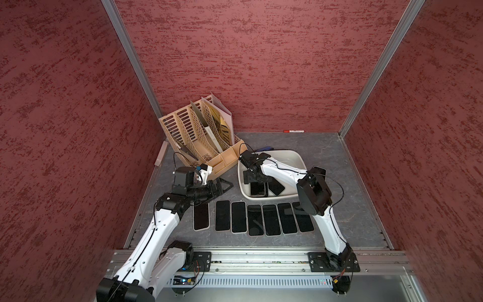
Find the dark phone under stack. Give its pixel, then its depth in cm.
(260, 188), 94.1 cm
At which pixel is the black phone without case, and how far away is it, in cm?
(274, 187), 97.1 cm
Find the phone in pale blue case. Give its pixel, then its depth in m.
(271, 220), 0.855 m
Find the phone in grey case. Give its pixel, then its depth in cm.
(285, 220), 84.5 cm
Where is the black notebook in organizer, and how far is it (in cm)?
(184, 147), 112.4 cm
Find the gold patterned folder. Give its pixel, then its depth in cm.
(224, 114), 90.2 cm
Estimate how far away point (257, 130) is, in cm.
127.1
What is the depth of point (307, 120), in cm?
120.0
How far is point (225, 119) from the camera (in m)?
0.944
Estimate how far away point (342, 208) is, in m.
0.911
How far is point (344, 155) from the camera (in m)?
1.150
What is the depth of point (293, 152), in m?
1.036
